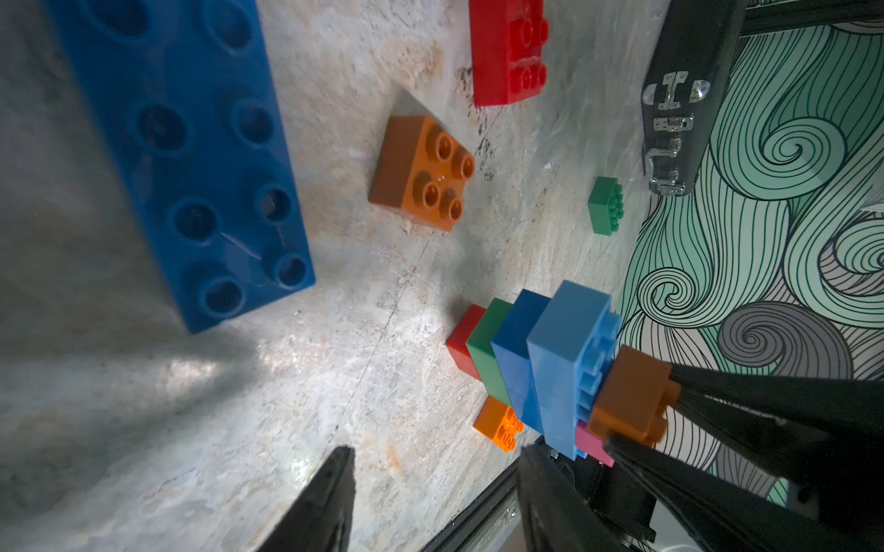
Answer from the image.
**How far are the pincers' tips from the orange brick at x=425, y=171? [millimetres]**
90 mm

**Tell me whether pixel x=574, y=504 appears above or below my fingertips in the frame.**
below

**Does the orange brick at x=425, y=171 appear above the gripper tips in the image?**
yes

